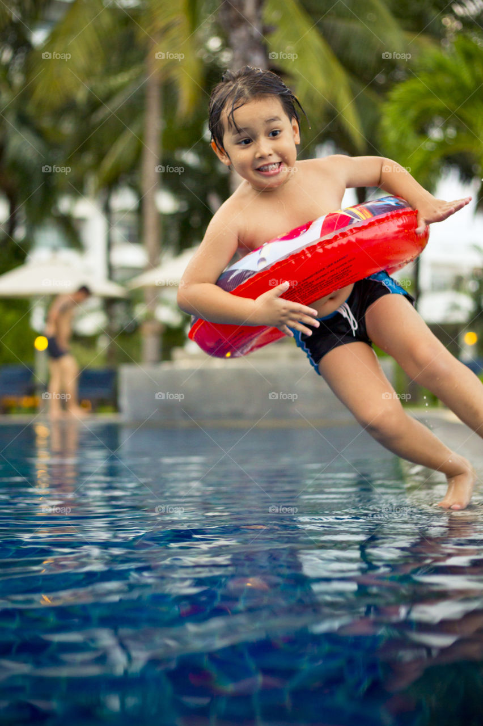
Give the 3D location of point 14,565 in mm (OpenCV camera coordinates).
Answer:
(-542, 484, 1954)

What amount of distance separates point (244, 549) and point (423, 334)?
1.18 meters

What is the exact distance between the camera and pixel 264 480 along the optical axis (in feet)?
13.0

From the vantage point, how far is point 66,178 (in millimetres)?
24125

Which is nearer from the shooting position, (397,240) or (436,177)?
(397,240)

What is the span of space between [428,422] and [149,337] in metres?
7.65

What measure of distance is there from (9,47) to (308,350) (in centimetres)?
2355

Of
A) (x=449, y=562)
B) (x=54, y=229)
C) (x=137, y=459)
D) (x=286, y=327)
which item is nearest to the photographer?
(x=449, y=562)

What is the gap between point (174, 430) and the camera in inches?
371

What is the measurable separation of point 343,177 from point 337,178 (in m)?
0.04

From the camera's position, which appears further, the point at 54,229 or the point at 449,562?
the point at 54,229

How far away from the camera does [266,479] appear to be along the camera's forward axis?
4016mm

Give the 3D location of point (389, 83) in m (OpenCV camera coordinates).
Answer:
(3.80, -7.16, 20.95)

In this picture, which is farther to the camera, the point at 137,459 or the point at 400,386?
the point at 400,386

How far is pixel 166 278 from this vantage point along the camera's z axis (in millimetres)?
12656

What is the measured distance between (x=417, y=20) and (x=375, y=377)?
20.6 meters

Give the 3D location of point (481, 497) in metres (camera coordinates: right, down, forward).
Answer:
(0.92, 0.52, 3.13)

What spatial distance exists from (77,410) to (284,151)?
32.4ft

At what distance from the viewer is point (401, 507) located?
2889mm

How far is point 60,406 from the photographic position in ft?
41.3

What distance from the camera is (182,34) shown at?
11.4 metres

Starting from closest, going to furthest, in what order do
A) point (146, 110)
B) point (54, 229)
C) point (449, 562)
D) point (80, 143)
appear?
1. point (449, 562)
2. point (146, 110)
3. point (80, 143)
4. point (54, 229)

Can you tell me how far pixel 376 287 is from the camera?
302 centimetres
